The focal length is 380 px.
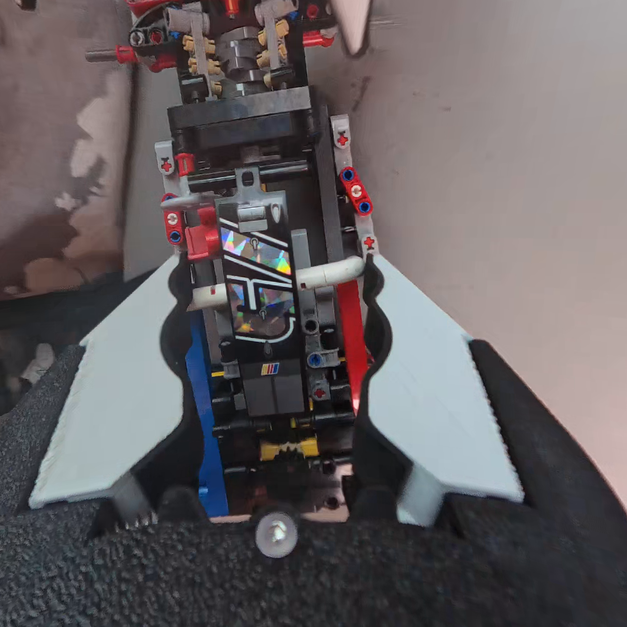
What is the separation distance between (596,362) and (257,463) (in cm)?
13.7

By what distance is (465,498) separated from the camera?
6.5 cm

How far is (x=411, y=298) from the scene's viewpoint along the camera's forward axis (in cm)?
11.0

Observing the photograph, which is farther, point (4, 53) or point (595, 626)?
point (4, 53)

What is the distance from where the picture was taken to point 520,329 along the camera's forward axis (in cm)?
16.9

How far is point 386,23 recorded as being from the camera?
6.73 inches

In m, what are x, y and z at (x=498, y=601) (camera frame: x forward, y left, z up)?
(0.050, -0.022, -0.034)

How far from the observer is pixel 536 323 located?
0.165 metres

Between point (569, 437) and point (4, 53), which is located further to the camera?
point (4, 53)

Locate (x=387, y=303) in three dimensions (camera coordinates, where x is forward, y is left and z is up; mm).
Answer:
(107, -20, 3)

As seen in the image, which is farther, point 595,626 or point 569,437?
point 569,437

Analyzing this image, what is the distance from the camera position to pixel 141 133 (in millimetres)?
264

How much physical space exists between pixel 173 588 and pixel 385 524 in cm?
2.9

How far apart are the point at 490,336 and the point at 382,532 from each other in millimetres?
139

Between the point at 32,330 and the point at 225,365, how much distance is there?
223.3 centimetres

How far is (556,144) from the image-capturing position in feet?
0.495

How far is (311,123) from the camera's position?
0.430 ft

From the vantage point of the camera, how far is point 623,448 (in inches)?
6.27

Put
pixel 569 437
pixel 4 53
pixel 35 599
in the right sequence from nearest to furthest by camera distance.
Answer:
pixel 35 599 → pixel 569 437 → pixel 4 53

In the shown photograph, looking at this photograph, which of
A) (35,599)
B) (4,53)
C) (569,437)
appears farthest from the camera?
(4,53)

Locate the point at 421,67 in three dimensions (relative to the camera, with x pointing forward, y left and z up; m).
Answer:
(0.168, -0.047, 0.111)

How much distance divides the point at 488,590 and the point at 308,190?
121mm

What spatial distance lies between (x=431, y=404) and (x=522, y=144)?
13.0 centimetres
